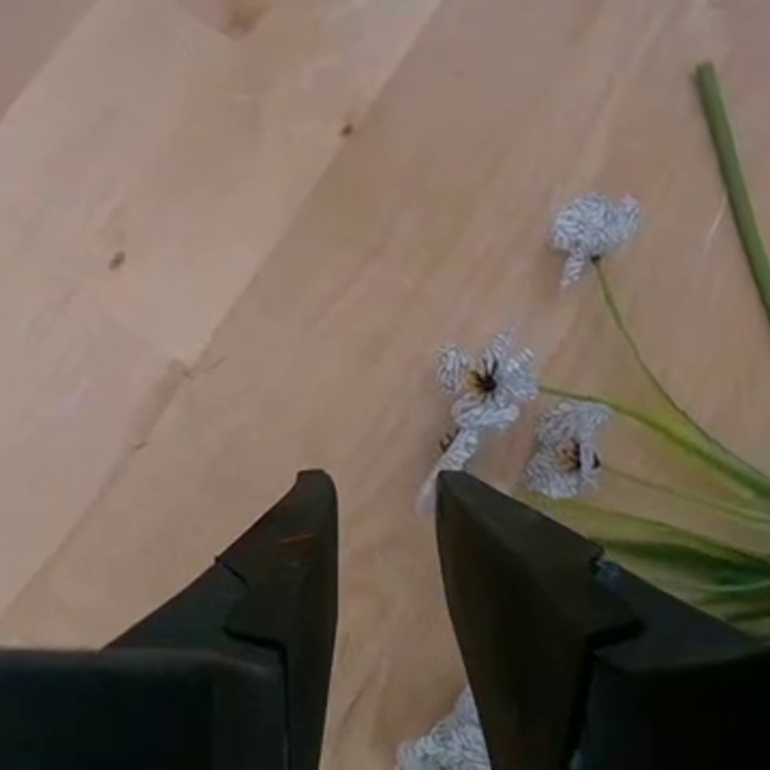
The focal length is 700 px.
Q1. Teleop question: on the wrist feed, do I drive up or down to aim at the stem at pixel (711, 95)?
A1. up

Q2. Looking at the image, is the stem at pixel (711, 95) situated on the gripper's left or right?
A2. right

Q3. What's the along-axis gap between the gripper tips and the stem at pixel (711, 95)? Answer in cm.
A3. 16.6 cm

